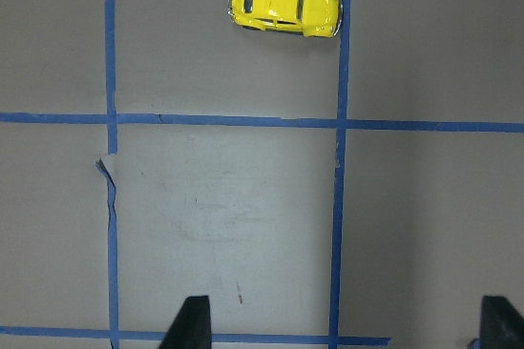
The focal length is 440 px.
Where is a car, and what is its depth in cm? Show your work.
Pixel: (263, 6)
Opposite edges: (229, 1), (342, 15)
Size in pixels = √((342 - 229)² + (15 - 1)²) = 114 px
Physical size ≈ 11.2 cm
Depth = focal length × physical size / size in pixels = 440 × 11.2 / 114 = 43.2 cm
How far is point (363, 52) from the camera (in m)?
0.459
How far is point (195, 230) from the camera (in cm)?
47.5
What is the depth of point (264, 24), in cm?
44.0
